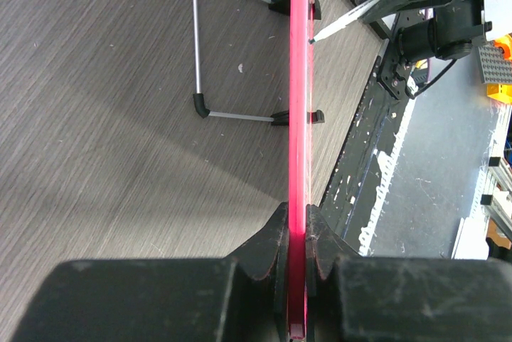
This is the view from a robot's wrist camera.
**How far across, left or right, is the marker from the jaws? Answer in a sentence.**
Measured left/right from the fingertips, the marker sits 4.8 centimeters right.

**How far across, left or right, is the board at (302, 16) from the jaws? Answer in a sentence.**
Measured left/right from the fingertips, the board sits 0.3 centimeters right.

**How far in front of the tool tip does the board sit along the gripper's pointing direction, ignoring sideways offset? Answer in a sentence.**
Measured along the approach axis, the fingertips are short of the board by 2.5 centimeters.

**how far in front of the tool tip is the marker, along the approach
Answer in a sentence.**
Looking down the gripper's axis, the fingertips are behind the marker by 20.8 centimeters.

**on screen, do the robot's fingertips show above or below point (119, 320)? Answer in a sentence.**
The robot's fingertips appear above point (119, 320) in the frame.

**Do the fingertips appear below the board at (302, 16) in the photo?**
Yes.

